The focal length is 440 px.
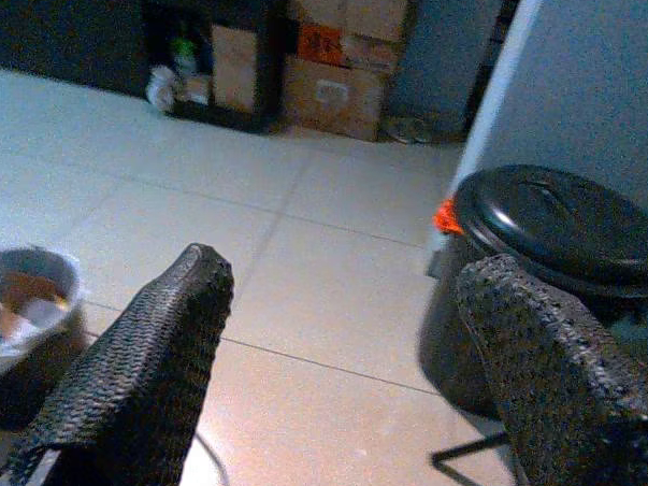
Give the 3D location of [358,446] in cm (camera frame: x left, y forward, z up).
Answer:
(-6.4, 80.7, -38.0)

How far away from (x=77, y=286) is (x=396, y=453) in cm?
63.9

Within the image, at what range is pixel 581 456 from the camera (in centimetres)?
6.2

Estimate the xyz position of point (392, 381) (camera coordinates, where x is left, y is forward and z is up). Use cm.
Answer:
(-14.5, 91.5, -29.2)

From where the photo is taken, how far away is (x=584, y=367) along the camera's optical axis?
0.206 ft

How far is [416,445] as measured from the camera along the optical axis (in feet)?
2.70

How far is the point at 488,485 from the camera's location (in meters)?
0.79

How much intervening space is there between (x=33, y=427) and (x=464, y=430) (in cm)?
92.7

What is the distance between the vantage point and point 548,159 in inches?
35.82

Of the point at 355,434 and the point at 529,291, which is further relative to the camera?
the point at 355,434

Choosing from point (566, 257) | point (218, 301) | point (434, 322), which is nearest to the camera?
point (218, 301)

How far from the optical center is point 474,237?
0.70 meters

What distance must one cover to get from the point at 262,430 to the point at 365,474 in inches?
7.98

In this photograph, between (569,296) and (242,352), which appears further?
(242,352)

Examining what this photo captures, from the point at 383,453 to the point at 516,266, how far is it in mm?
815

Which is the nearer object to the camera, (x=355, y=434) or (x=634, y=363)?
(x=634, y=363)

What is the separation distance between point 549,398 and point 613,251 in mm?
702

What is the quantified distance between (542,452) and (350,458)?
2.644 feet

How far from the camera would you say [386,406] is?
34.29 inches

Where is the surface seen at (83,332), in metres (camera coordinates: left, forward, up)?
(0.433, 0.770, -0.161)

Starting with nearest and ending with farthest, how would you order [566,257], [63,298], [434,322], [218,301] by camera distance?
[218,301] < [566,257] < [63,298] < [434,322]

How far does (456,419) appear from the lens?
869mm

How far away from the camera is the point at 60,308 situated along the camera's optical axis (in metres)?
0.76
